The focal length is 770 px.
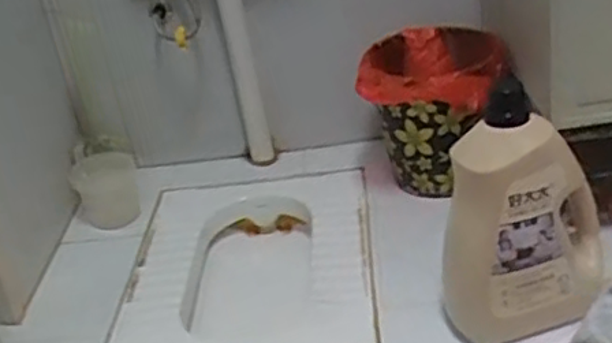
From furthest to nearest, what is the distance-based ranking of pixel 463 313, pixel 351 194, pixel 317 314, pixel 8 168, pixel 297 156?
pixel 297 156 → pixel 351 194 → pixel 8 168 → pixel 317 314 → pixel 463 313

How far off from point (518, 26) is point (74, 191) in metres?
0.870

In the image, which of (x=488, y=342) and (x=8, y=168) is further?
(x=8, y=168)

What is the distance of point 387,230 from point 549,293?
35.5 centimetres

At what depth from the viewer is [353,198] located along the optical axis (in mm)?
1501

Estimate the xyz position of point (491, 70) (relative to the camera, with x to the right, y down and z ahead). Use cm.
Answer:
(31.2, -17.0, 130.9)

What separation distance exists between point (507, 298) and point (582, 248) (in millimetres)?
147

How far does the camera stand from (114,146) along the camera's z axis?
61.72 inches

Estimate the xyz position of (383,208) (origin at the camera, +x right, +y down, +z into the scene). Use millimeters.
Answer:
(143, 68, 1432)

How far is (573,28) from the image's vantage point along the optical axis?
3.522 feet

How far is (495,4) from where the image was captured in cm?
130.5

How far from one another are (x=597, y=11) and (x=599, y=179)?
27.9cm

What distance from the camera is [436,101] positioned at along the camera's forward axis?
4.330 feet

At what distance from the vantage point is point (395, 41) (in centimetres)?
142.1

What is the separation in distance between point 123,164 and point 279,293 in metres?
0.421

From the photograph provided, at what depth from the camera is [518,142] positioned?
0.972m

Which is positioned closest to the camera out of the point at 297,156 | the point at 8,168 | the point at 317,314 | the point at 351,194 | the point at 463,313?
the point at 463,313

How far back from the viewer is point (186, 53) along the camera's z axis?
1.446 meters

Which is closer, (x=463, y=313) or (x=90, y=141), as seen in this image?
(x=463, y=313)

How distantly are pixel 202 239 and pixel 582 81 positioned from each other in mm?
771

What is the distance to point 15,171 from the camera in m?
1.380

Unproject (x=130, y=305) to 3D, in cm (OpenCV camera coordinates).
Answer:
(-30.2, 23.1, 132.6)

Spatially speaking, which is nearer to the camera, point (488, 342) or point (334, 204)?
point (488, 342)
